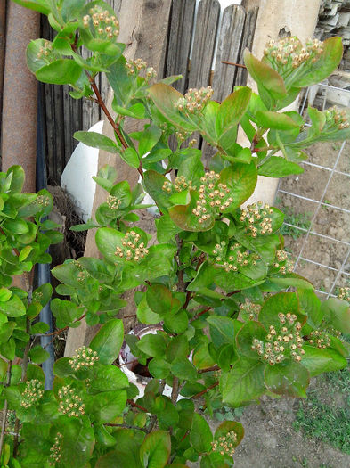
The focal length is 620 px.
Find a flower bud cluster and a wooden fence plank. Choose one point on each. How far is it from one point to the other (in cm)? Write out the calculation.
Flower bud cluster: pixel (292, 53), depth ≈ 63.4 cm
Wooden fence plank: pixel (228, 51), depth ≈ 142.4 cm
Offset across the image ≈ 23.3 cm
Depth offset = 142.4 - 63.4 = 79.0 cm
Distance = √(offset across the image² + depth offset²) = √(23.3² + 79.0²) = 82.4 cm
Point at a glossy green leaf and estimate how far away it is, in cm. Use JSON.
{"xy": [321, 64], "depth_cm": 65.5}
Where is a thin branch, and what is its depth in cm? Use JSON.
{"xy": [63, 328], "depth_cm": 97.9}
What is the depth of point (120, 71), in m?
0.72
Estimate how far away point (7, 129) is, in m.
1.40
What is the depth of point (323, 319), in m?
0.75
